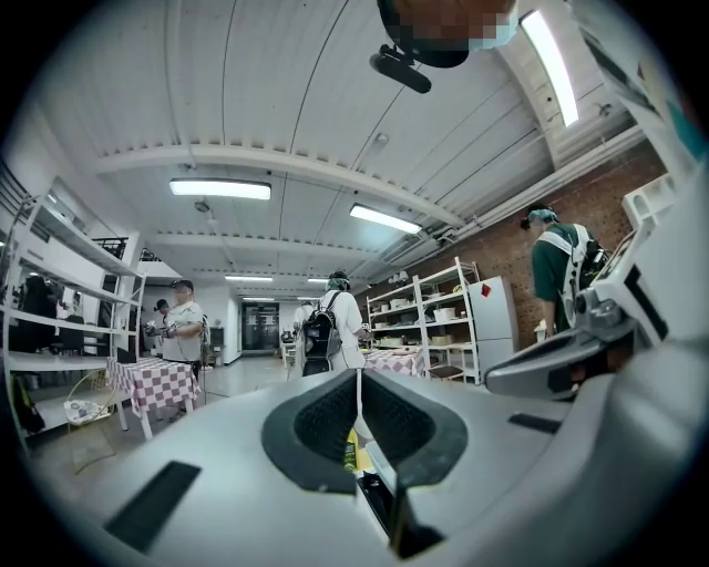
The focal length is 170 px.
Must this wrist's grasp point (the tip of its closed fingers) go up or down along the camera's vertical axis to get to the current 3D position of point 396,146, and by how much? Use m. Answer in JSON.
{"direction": "up", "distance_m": 1.643}

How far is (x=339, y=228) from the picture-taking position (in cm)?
313.1

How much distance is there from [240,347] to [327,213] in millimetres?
5137

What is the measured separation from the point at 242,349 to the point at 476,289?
6.54 m

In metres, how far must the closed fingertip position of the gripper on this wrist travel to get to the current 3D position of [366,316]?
5.47

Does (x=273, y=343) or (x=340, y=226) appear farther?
(x=273, y=343)

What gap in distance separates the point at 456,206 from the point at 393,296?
2.50 m

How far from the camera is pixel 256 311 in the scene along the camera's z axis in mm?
5170

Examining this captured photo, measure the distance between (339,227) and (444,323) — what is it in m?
2.66

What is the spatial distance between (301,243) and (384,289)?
2.72 meters

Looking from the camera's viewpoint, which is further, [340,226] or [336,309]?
[340,226]

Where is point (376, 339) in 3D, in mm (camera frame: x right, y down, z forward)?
(511, 1551, 4631)

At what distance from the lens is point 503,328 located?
1856 mm

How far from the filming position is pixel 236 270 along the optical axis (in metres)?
4.30

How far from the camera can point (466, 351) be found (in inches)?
109.31

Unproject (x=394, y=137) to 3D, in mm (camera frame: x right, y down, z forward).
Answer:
(400, -1618, 1447)

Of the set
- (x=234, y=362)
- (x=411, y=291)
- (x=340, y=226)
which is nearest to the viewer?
(x=340, y=226)

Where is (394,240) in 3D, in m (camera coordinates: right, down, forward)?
(0.849, -1.036, 3.737)

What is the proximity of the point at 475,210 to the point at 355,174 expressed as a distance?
248.5 cm

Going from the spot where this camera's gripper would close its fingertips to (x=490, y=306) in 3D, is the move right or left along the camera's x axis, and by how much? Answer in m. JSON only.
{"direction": "right", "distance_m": 1.917}

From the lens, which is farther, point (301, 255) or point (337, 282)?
point (301, 255)

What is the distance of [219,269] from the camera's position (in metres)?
4.12

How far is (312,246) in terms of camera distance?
3576 millimetres

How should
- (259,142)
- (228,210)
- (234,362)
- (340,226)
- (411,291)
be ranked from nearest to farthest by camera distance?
(259,142) → (228,210) → (340,226) → (411,291) → (234,362)

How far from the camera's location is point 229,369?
3.79 metres

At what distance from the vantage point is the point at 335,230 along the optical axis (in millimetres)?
3205

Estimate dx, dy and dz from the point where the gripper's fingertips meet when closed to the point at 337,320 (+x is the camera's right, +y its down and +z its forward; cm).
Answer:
(-18.2, 24.0, 125.4)
